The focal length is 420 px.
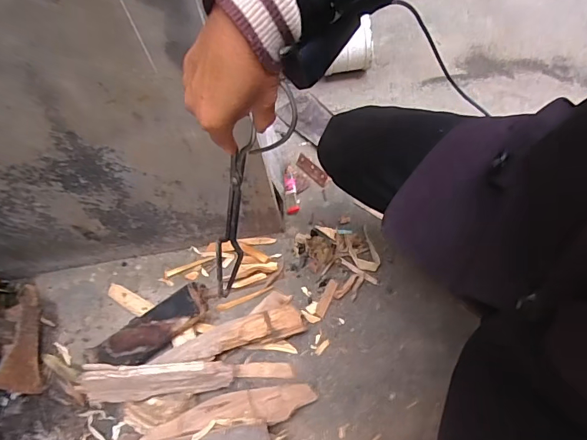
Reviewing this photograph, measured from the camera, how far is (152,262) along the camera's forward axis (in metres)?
0.712

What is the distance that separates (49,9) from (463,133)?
397mm

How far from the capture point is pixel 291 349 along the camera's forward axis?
0.633 meters

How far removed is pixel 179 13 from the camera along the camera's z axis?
35.8 centimetres

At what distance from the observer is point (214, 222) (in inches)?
25.80

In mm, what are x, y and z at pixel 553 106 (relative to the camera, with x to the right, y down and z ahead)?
(254, -111, 407)

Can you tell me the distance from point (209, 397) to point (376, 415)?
23.6 centimetres

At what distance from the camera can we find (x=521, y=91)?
861mm

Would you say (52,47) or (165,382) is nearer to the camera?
(52,47)

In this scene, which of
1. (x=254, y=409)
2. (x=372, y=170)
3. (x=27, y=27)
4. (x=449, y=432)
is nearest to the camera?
(x=449, y=432)

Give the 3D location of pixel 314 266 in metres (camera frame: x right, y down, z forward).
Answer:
(0.034, 0.074, 0.679)

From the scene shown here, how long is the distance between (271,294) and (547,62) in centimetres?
75.0

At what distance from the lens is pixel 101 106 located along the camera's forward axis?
431mm

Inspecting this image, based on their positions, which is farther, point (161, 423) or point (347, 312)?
point (347, 312)

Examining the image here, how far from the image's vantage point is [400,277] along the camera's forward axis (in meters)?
0.661

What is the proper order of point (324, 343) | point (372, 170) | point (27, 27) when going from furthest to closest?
point (324, 343), point (372, 170), point (27, 27)

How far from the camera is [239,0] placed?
10.13 inches

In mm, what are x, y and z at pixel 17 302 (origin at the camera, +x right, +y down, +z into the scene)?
(-445, 133, 697)

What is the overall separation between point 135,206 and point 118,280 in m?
0.176

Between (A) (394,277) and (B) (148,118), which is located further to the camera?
(A) (394,277)

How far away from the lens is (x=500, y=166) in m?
0.399

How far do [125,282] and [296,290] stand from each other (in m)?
0.281

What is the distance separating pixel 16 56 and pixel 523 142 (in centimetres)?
46.9
